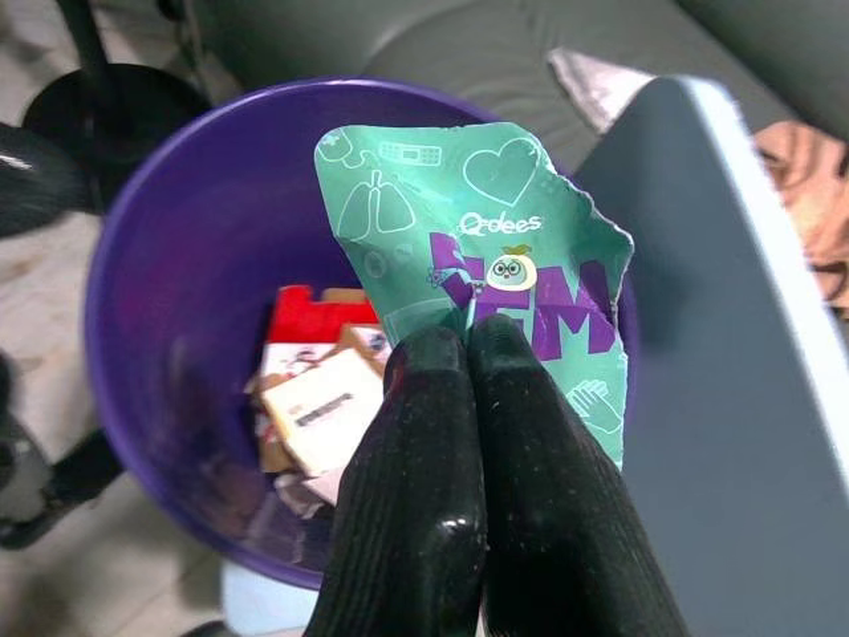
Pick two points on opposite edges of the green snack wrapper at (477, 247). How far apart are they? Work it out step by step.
Actual size: about 8.0 cm
Opposite edges: (314, 158), (616, 322)
Size in the image = sqrt((616 - 314)^2 + (322 - 158)^2) = 344 px
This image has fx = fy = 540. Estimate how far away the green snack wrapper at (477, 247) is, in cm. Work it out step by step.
Depth = focal length * actual size / size in the image = 540 * 8.0 / 344 = 12.6 cm
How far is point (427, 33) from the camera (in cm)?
56.1
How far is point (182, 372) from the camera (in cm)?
35.2
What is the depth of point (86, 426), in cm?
73.3
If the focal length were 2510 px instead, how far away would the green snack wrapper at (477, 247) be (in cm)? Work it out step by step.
Depth = focal length * actual size / size in the image = 2510 * 8.0 / 344 = 58.4 cm
